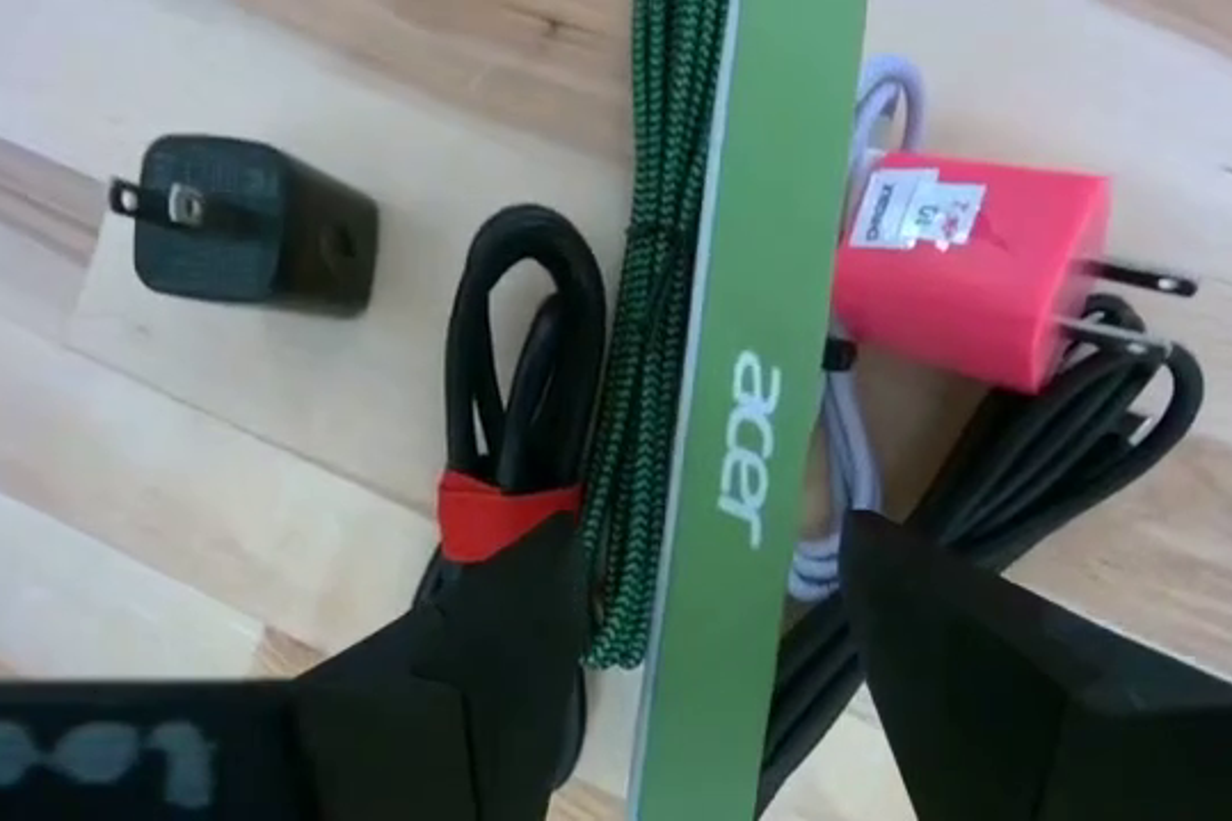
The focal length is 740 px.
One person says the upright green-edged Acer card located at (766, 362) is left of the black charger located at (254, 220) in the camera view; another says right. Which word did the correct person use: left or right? right
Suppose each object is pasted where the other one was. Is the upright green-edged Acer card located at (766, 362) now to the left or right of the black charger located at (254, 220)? left
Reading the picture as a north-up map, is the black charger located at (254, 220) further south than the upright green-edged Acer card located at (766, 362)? no
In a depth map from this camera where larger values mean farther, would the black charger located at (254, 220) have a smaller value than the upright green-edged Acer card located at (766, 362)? no
